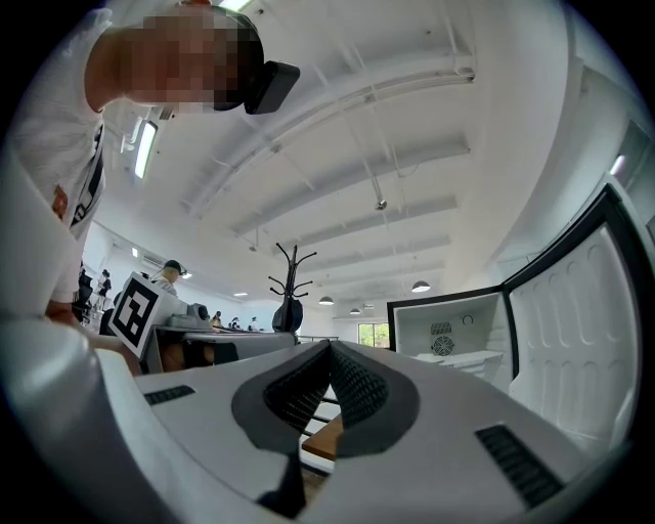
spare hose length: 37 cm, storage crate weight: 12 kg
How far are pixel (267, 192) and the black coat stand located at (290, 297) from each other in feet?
10.2 ft
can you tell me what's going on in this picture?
it's a fisheye view past a gripper with black textured fingers, showing a person leaning in at the top left, a black coat rack in the middle and an open white fridge-like compartment on the right.
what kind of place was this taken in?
a big white indoor room
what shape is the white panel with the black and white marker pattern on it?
it's a flat square, seen tilted at an angle.
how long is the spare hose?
37 cm
